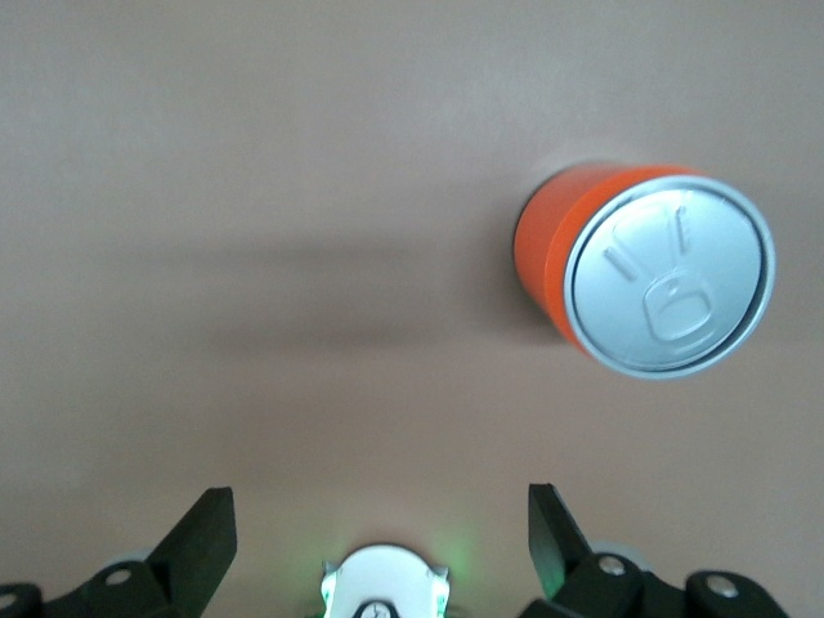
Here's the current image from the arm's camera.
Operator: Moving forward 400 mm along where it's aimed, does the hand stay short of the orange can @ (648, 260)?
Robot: Nope.
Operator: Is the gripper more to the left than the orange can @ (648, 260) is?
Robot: Yep.
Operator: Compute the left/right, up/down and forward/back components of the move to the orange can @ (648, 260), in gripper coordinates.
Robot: 197 mm to the right, 72 mm up, 235 mm forward.
